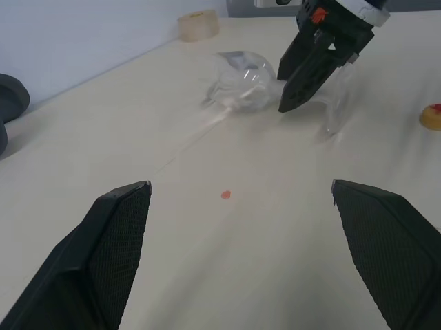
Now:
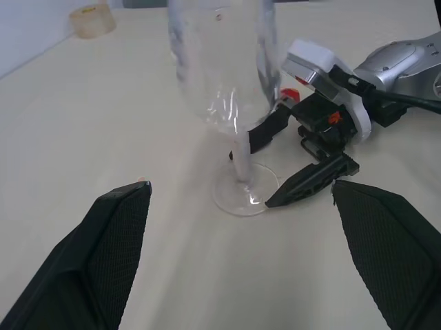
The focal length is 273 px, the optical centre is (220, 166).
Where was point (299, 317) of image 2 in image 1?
out of view
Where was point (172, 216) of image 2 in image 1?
[259, 243]
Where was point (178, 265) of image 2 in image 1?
[260, 316]
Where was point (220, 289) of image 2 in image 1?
out of view
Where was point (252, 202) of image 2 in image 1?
hidden
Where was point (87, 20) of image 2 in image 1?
[193, 24]
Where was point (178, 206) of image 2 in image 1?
[269, 231]
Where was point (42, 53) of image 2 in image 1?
[146, 52]
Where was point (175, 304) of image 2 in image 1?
out of view
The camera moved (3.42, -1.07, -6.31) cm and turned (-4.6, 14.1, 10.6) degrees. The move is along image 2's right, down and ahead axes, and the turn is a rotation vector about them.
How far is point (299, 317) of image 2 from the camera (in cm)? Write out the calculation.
In image 1: out of view, so can't triangulate
Depth ≈ 19.0 cm
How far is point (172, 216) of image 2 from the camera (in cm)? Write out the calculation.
In image 1: (259, 243)
Lens distortion: small
With the camera's turn undone = (259, 243) rotated by (4.6, -14.1, -10.6) degrees = (203, 217)
Shift in x = 203 − 172 = 31 px
Pixels from centre = 203 − 220 = -17 px
Depth = (focal length × move right − pixels from centre × move ahead) ÷ shift = (273 × 3.42 − (-17) × (-6.31)) ÷ 31 = (933.66 − 107.27) ÷ 31 = 826.39 ÷ 31 = 26.7 cm
